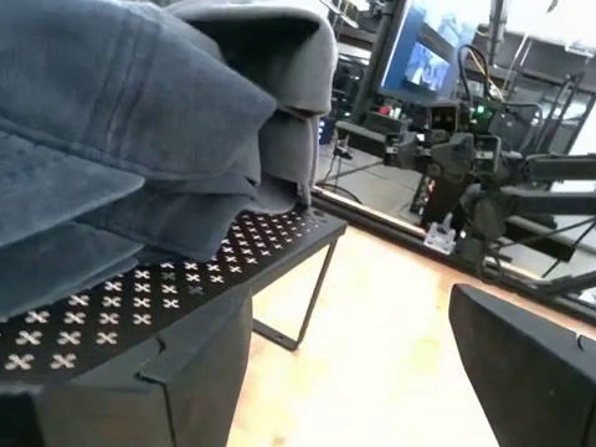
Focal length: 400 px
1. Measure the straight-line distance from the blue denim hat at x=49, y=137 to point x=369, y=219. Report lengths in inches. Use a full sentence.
The actual distance between the blue denim hat at x=49, y=137 and point x=369, y=219 is close to 28.8 inches.
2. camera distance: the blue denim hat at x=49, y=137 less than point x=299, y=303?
yes
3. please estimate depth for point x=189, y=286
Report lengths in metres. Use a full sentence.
From the viewpoint of this photo, point x=189, y=286 is 0.181 metres away.
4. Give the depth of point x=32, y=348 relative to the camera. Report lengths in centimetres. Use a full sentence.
The distance between the lens and point x=32, y=348 is 12.5 centimetres.
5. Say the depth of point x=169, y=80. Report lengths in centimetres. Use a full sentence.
The depth of point x=169, y=80 is 13.6 centimetres.
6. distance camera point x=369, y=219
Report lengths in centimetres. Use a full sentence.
Seen from the camera, point x=369, y=219 lies at a depth of 81.9 centimetres.
